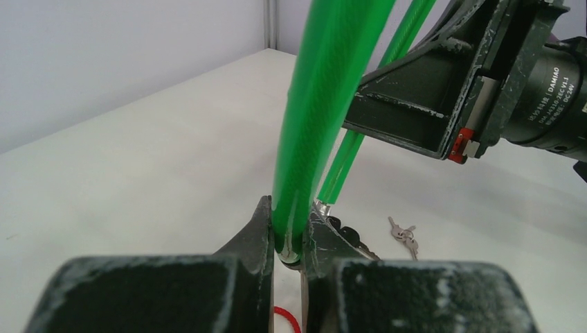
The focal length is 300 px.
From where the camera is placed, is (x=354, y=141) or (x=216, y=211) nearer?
(x=354, y=141)

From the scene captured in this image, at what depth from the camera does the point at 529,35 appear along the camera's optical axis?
0.145m

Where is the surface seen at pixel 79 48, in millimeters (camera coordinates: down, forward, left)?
(-187, 468, 342)

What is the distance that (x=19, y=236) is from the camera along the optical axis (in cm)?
31.5

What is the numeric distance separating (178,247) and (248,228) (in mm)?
246

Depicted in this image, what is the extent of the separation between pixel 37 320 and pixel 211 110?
0.538m

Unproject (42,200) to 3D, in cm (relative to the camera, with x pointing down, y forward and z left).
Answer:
(4.0, 35.6, 30.6)

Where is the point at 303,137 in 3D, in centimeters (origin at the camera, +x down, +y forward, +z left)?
(-0.7, 7.4, -0.2)

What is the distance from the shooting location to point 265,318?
62 mm

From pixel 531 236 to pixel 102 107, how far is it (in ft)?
2.213

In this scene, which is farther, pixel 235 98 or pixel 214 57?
pixel 214 57

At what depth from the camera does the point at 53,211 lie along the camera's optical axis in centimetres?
34.4

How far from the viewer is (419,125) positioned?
17.6 cm

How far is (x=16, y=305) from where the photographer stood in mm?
260

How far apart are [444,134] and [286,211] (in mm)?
120

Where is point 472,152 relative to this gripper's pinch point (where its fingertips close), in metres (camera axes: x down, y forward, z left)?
(-0.025, 0.013, -0.100)

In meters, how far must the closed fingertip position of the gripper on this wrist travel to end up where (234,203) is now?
0.228

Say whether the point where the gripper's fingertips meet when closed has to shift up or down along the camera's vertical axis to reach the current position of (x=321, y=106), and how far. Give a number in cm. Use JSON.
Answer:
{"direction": "up", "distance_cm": 3.2}

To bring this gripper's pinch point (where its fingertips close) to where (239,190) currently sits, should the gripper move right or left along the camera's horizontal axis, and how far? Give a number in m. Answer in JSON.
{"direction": "left", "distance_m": 0.069}

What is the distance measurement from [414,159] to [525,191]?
0.148 meters

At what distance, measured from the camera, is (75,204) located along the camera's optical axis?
1.158 feet

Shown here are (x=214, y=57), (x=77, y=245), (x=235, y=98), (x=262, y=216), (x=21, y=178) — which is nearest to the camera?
(x=262, y=216)

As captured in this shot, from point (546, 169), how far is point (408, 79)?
0.414 metres

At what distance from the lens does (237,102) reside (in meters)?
0.566

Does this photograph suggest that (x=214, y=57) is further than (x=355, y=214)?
Yes

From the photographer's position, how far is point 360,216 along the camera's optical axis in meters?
0.356

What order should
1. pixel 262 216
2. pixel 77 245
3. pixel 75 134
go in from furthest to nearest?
pixel 75 134 → pixel 77 245 → pixel 262 216
